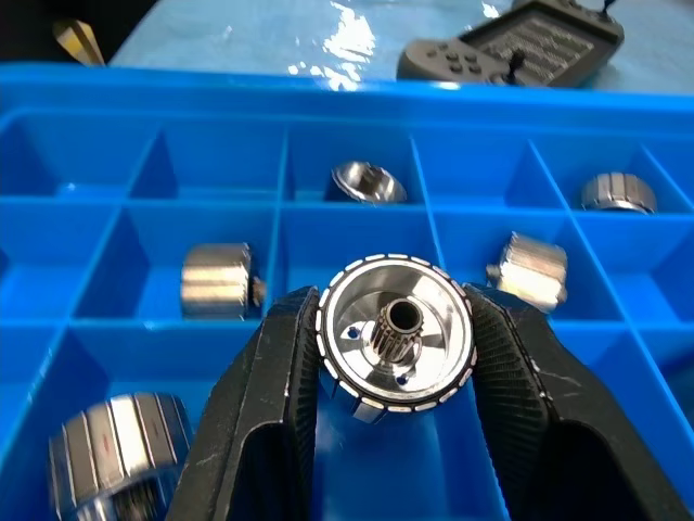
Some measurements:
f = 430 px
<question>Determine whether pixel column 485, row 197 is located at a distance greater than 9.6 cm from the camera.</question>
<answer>Yes.</answer>
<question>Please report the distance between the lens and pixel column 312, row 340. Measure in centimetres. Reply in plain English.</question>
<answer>Around 8.5 cm.</answer>
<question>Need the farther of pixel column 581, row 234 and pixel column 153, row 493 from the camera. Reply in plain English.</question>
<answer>Farther: pixel column 581, row 234</answer>
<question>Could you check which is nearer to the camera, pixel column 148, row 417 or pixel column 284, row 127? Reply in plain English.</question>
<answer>Pixel column 148, row 417 is closer.</answer>
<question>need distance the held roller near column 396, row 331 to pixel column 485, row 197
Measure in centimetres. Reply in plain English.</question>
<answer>Roughly 13.2 cm.</answer>
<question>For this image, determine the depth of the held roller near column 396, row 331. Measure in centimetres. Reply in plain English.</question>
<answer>The held roller near column 396, row 331 sits about 8.1 cm away.</answer>
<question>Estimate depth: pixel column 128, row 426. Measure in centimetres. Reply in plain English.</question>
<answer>It's roughly 9.8 cm from the lens.</answer>
